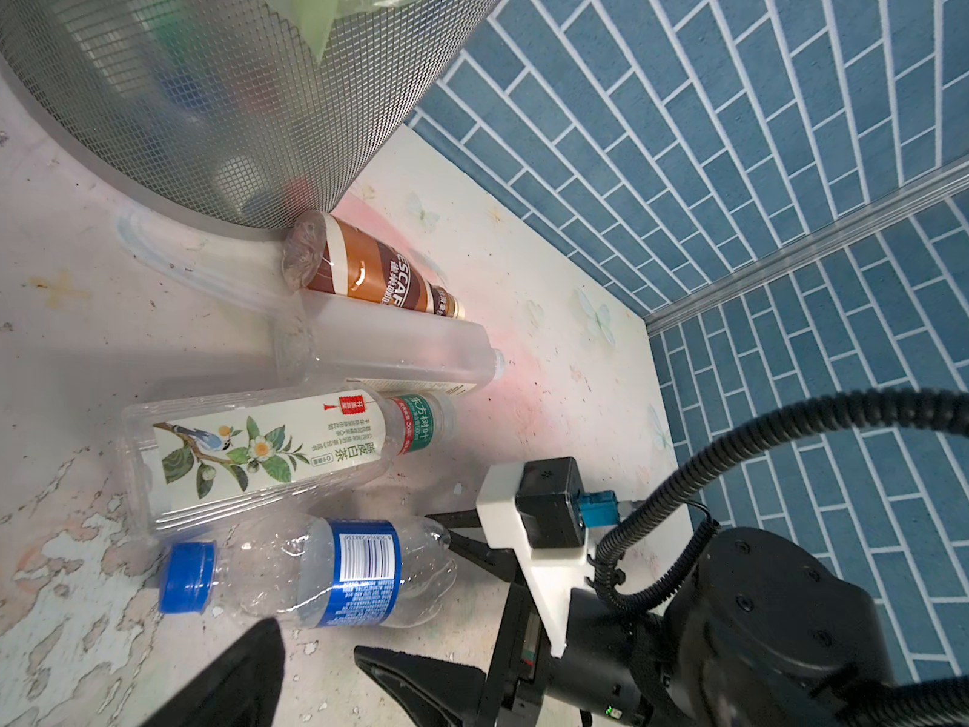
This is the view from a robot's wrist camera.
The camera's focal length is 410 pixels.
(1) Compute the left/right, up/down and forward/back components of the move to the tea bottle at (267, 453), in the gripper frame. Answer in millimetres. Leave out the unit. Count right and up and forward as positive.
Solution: -108, -31, 116
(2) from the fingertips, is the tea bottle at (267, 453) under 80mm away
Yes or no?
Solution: No
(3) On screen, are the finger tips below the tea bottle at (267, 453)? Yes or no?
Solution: Yes
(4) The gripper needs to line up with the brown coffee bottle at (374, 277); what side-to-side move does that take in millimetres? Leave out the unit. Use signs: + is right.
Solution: -77
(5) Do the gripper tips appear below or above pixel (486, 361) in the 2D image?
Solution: Below
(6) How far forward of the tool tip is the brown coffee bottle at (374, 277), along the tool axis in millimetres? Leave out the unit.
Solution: 250
